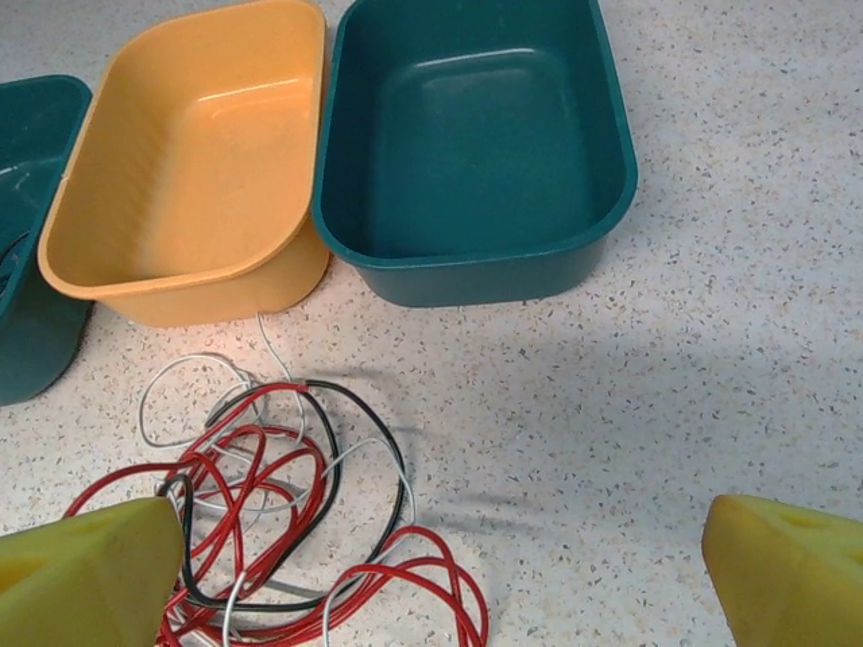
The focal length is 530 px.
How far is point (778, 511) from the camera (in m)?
0.08
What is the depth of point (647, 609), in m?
0.22
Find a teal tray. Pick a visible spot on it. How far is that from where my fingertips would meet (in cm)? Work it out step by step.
Where the fingertips would meet: at (441, 524), depth ≈ 9.3 cm
Teal tray: at (475, 175), depth ≈ 34.8 cm
Forward = object depth - fingertip depth = 34.8 - 9.3 = 25.5 cm
Right of the fingertips ≈ 2.6 cm
Down from the fingertips ≈ -13.6 cm
Straight-line distance = √(forward² + right² + down²) = √(25.5² + 2.6² + (-13.6)²) = 29.0 cm
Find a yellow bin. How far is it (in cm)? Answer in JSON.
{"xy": [178, 225], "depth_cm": 37.3}
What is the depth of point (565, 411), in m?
0.27
